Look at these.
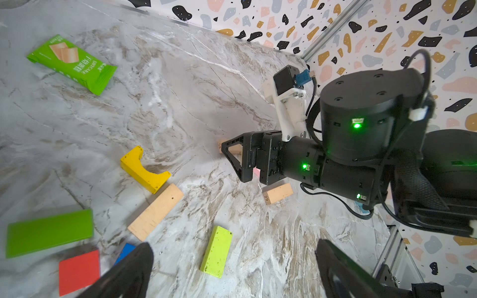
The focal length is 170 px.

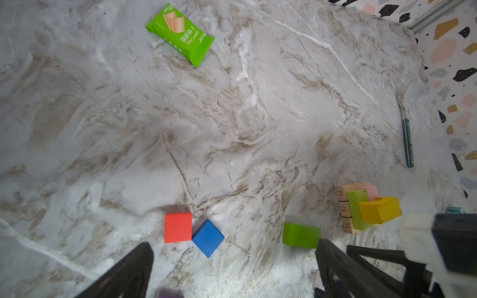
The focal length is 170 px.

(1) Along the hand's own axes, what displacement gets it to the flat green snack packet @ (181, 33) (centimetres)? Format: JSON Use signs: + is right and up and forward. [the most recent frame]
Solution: {"right_cm": -7.5, "up_cm": 12.8, "forward_cm": 23.0}
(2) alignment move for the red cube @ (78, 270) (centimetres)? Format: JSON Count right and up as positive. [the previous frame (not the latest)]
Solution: {"right_cm": -15.9, "up_cm": -8.6}
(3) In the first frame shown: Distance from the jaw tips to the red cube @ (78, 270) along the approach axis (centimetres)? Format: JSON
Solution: {"estimate_cm": 4.4}
